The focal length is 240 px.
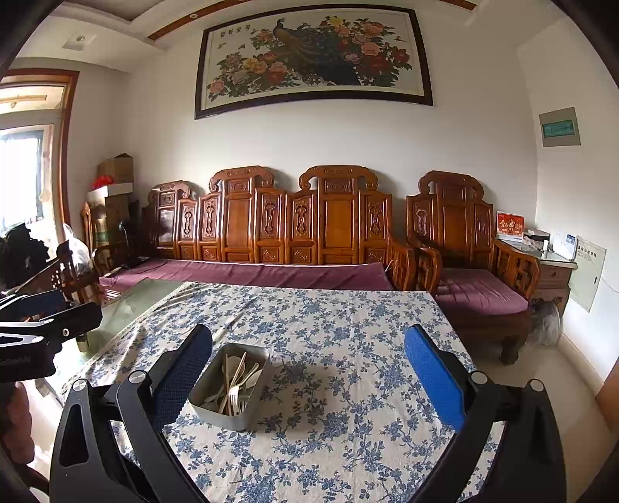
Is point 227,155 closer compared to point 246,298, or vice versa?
point 246,298

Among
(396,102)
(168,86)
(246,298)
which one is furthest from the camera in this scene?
(168,86)

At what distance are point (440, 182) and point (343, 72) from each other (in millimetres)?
1018

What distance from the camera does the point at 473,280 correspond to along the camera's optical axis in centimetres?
114.7

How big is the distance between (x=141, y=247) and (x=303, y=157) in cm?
162.5

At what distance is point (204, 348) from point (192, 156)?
1.99 meters

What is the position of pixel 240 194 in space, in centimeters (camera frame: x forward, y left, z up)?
(161.3, 48.4, 47.5)

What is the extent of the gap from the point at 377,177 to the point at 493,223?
0.93 metres

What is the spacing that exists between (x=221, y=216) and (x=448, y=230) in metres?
1.61

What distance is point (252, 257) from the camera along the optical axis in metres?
1.64

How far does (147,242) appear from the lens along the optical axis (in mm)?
1802

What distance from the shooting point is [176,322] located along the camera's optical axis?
69.6 cm

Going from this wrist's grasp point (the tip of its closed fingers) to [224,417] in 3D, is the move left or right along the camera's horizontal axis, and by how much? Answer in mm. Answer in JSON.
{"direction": "left", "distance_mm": 147}

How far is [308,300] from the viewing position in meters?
0.85

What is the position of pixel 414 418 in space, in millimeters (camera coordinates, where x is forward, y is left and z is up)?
(356, -206, -306)

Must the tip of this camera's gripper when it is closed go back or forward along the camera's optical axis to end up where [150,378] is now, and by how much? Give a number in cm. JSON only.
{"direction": "back", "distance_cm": 6.5}

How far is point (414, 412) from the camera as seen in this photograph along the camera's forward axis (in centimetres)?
37.2

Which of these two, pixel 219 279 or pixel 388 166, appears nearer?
pixel 219 279

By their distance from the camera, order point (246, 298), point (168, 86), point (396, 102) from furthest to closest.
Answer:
point (168, 86) → point (396, 102) → point (246, 298)

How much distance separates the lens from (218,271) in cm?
145.3

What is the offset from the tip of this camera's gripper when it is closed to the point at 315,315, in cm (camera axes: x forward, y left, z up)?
(62.6, -2.3, -13.8)

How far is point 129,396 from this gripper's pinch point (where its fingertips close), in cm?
9.8

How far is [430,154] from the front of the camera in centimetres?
136.5

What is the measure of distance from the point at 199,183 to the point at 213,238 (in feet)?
1.58

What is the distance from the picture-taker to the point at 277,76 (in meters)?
1.34

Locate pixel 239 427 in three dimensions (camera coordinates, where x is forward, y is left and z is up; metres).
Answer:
(0.345, 0.125, -0.304)
